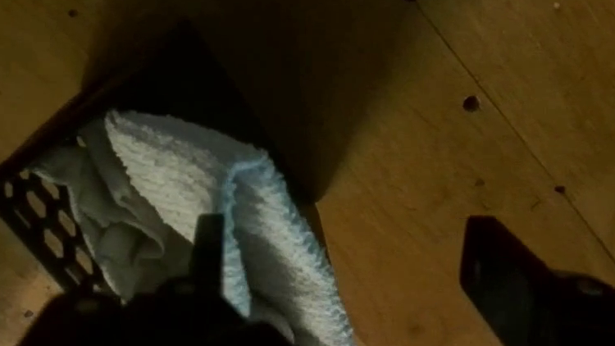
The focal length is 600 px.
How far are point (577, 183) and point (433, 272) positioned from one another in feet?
0.318

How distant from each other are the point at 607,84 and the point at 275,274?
24.2 centimetres

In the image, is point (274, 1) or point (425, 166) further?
point (425, 166)

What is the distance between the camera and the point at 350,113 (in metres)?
0.343

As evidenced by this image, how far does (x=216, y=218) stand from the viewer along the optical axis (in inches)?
6.08

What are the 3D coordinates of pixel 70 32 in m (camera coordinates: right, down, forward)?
(-0.128, -0.077, 0.313)

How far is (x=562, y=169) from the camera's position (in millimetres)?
364

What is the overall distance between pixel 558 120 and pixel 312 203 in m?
0.143

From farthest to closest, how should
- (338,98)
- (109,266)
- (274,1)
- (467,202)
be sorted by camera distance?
(467,202) > (338,98) > (274,1) > (109,266)

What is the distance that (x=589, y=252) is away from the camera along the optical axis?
1.267ft

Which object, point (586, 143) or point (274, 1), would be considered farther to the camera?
point (586, 143)

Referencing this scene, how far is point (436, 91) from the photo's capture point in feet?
1.121

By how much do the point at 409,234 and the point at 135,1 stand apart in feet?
0.685

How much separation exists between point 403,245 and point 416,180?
0.141 feet

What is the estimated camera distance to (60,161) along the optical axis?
223 mm

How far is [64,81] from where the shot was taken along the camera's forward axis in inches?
12.70

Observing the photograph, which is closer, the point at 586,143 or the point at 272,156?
the point at 272,156

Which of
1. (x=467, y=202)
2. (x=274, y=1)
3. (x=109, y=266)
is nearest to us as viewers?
(x=109, y=266)

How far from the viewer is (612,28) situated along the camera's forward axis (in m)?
0.336

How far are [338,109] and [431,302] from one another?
14.2 cm

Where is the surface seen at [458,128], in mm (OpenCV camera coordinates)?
(84, -25, 351)

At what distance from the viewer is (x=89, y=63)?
1.050 ft

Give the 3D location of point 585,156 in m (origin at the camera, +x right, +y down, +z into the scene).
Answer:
(0.156, -0.010, 0.362)
